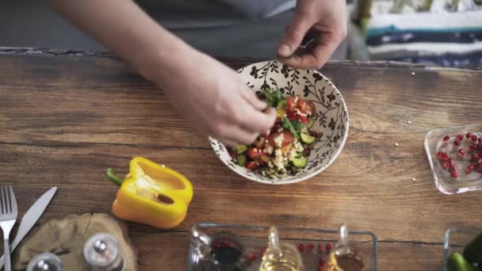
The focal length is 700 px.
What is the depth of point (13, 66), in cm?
116.0
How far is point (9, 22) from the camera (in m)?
1.309
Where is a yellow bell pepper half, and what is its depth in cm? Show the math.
Pixel: (151, 194)
Edge pixels: (107, 176), (188, 204)
Apparent size = √((188 − 107)² + (204 − 176)²) = 86 px
Physical size ≈ 12.1 cm
Depth = focal length × physical size ÷ apparent size = 700 × 12.1 ÷ 86 = 98.5 cm
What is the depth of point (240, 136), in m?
0.893
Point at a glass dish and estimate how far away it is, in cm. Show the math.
Pixel: (452, 151)
Edge pixels: (445, 128), (460, 192)
Apparent size = √((460 − 445)² + (192 − 128)²) = 66 px
Physical size ≈ 10.0 cm
Depth = focal length × physical size ÷ apparent size = 700 × 10.0 ÷ 66 = 106.1 cm
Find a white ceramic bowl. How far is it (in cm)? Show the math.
Pixel: (323, 116)
Edge pixels: (285, 66), (311, 177)
Apparent size = √((311 − 285)² + (177 − 66)²) = 114 px
Physical size ≈ 17.8 cm
Depth = focal length × physical size ÷ apparent size = 700 × 17.8 ÷ 114 = 109.3 cm
